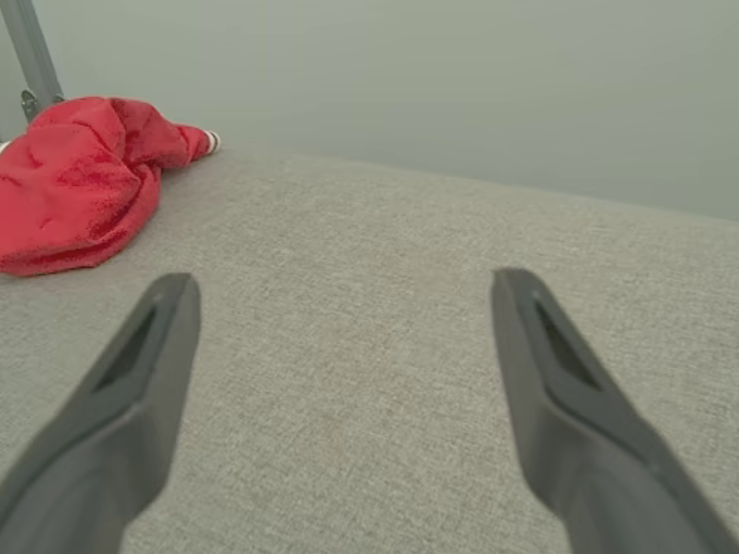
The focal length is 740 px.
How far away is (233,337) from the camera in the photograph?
1.097 ft

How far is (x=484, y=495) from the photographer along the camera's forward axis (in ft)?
0.831

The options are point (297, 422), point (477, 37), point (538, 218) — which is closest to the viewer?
point (297, 422)

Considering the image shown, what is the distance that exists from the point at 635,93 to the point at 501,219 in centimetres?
33.6

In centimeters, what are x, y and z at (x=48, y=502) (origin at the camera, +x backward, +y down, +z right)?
(-7.0, 2.2, -3.1)

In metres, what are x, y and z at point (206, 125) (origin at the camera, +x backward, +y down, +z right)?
(-0.938, -0.197, -0.214)

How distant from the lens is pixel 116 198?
0.396 m

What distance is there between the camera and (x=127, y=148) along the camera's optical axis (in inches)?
16.93

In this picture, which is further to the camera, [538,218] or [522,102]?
[522,102]

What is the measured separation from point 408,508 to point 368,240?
0.570 ft

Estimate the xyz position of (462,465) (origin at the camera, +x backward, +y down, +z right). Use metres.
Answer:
(-0.264, 0.066, 0.032)

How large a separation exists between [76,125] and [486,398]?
0.907 feet

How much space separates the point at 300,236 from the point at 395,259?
61mm

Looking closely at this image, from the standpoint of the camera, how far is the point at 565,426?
3.28 inches

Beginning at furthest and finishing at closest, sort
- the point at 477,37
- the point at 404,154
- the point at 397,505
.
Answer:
the point at 404,154 > the point at 477,37 > the point at 397,505

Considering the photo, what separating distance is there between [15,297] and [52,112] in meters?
0.152

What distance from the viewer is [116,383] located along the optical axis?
0.280ft

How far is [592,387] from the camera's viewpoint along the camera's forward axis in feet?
0.285

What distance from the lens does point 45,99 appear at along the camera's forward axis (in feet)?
3.368

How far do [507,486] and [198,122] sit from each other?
789 millimetres

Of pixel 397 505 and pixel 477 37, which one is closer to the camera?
pixel 397 505

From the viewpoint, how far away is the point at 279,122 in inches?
34.68

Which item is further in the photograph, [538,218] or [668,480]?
[538,218]
